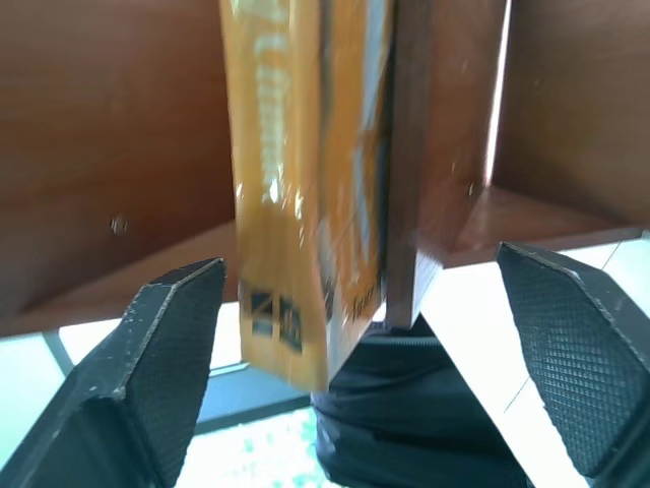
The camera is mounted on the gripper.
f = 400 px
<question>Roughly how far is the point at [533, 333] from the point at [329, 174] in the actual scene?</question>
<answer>around 2 inches</answer>
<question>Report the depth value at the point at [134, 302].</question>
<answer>around 3 inches</answer>
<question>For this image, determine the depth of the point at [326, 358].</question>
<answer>around 4 inches</answer>
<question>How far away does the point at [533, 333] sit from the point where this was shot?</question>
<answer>around 4 inches</answer>
